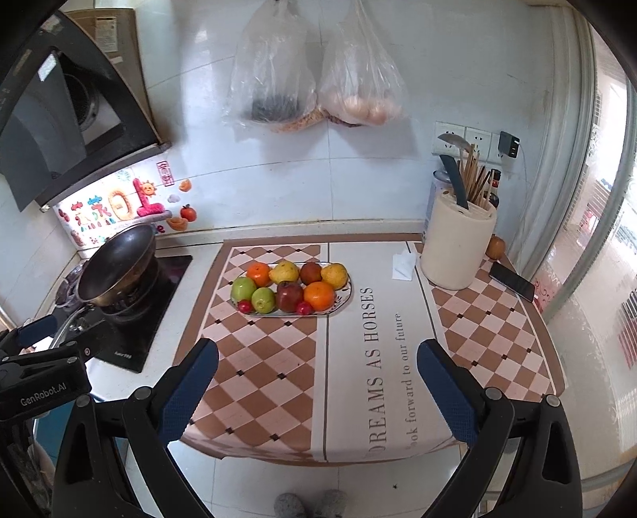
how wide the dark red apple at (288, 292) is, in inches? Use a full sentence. Side to side, the width of the dark red apple at (288, 292) is about 2.2 inches.
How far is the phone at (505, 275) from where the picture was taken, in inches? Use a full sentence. The distance from the camera to the phone at (505, 275) is 21.6 inches.
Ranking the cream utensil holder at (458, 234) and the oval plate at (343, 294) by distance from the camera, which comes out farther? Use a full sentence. For the cream utensil holder at (458, 234) versus the oval plate at (343, 294), the deeper object is the oval plate.
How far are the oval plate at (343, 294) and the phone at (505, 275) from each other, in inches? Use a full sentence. As the crow flies, the oval plate at (343, 294) to the phone at (505, 275) is 18.7 inches.
